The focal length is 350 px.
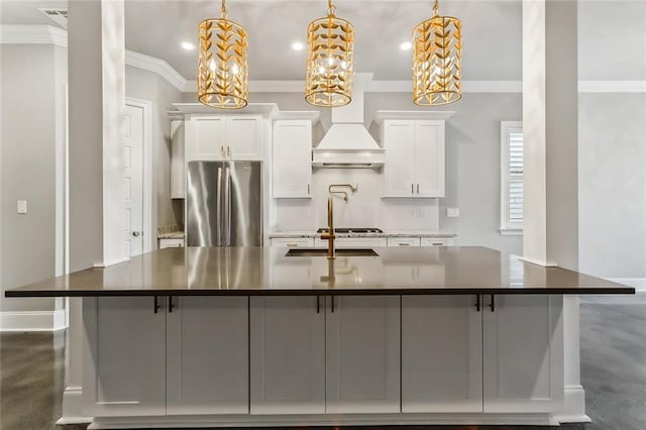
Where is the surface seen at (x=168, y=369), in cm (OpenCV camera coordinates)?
(-82, 82, 187)

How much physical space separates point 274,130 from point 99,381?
324cm

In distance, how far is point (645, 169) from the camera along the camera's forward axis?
4930 millimetres

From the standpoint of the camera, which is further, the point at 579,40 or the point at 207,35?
the point at 579,40

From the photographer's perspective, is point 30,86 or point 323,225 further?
point 323,225

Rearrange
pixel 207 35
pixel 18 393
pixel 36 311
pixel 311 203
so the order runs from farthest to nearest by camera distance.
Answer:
pixel 311 203 > pixel 36 311 > pixel 18 393 > pixel 207 35

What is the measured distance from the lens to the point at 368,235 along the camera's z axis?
4.20 metres

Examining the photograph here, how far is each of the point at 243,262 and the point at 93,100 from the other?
1265mm

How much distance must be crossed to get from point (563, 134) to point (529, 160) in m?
0.22

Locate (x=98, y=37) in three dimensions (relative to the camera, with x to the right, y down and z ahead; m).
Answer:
(-1.28, -1.01, 2.00)

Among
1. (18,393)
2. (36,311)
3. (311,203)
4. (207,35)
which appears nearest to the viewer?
(207,35)

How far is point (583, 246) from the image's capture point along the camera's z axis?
493 cm

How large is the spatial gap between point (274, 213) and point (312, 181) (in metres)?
0.69

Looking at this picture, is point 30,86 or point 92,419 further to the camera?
point 30,86

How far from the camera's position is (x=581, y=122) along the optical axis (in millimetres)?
4887

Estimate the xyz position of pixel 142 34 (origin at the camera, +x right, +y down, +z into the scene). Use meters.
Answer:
(-1.79, -1.79, 3.50)

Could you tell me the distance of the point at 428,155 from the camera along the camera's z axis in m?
4.41

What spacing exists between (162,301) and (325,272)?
0.89 metres

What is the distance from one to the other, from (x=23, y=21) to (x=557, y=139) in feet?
15.1

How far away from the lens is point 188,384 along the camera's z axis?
1.88 m

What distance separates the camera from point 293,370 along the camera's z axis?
6.20ft

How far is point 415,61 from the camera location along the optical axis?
2176mm

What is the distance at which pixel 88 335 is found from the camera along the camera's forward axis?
6.07 feet
